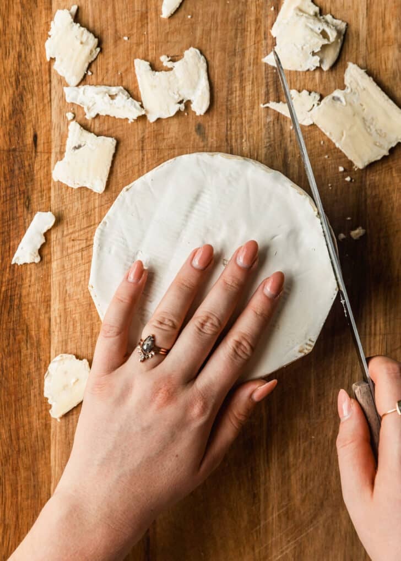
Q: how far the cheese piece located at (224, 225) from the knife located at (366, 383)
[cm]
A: 11.8 centimeters
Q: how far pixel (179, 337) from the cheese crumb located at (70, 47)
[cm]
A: 19.4 centimeters
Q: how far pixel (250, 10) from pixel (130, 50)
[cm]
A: 7.7 centimeters
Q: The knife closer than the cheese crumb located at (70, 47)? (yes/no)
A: yes
